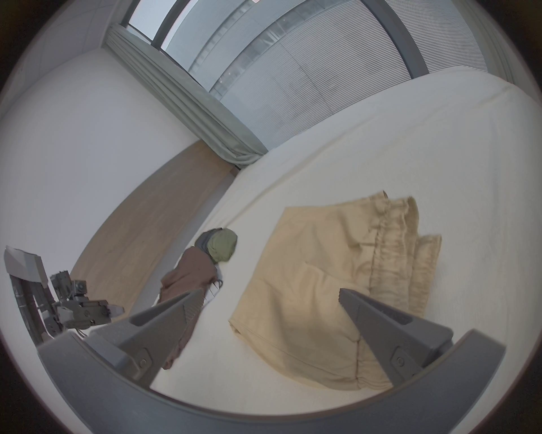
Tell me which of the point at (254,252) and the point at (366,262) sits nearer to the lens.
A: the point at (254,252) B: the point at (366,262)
B: the point at (366,262)

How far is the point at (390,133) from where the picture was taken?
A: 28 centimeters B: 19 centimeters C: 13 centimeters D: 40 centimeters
A: 28 centimeters

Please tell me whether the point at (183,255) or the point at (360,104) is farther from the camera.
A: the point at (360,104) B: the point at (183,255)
A: the point at (360,104)

